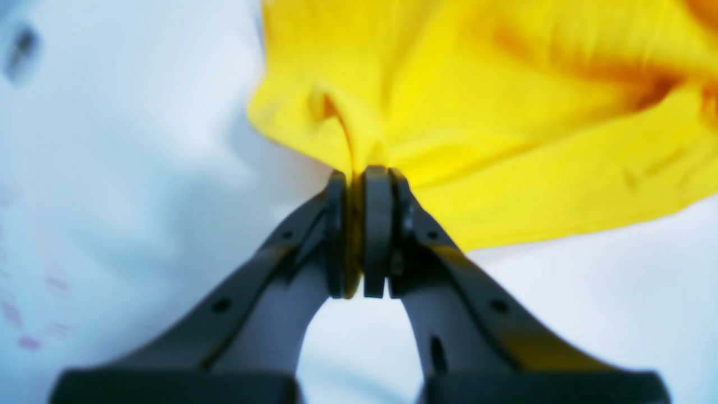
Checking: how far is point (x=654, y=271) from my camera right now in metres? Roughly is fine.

about 0.20 metres

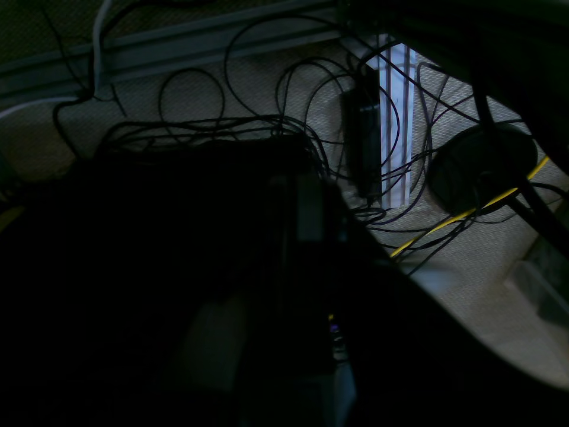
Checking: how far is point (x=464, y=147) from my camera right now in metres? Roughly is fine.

about 0.65 metres

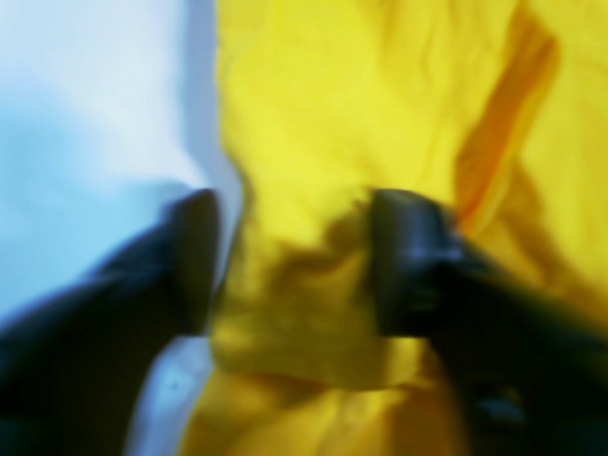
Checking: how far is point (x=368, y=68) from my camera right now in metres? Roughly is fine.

about 0.12 metres

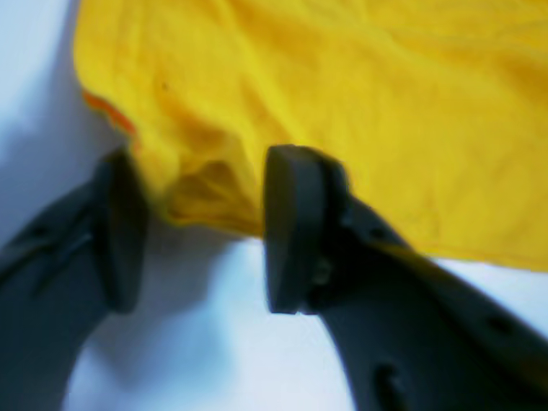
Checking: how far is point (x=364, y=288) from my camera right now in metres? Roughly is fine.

about 0.08 metres

